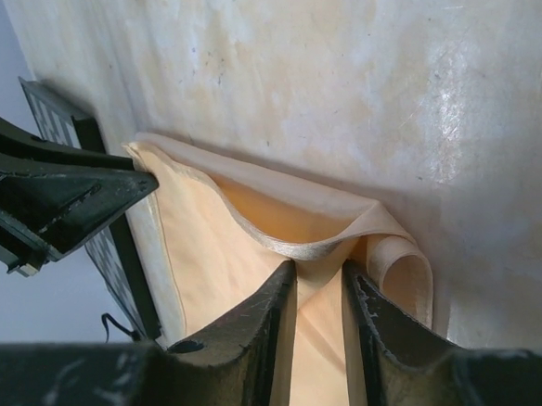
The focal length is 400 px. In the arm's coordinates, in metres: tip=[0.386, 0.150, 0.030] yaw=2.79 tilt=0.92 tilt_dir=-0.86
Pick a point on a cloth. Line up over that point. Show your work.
Cloth: pixel (246, 216)
Going straight down, the gripper lands at: (319, 267)
Offset right in the picture: about -0.042 m
Offset up in the picture: about 0.006 m
Picture right, in the arm's axes = (cos(yaw), sin(yaw)) = (cos(2.79), sin(2.79)) = (-0.939, 0.344)
Picture up, in the arm's axes = (-sin(yaw), cos(yaw)) = (-0.344, -0.939)
Move = offset right * picture right + offset up * picture up = -0.042 * (-0.939, 0.344) + 0.006 * (-0.344, -0.939) = (0.037, -0.020) m
New position = tip + move = (0.386, 0.150) + (0.037, -0.020) = (0.423, 0.130) m
Distance to move = sqrt(0.037^2 + (-0.020)^2) = 0.042 m
Lined up before moving (within 0.02 m)? 0.042 >= 0.02, so no
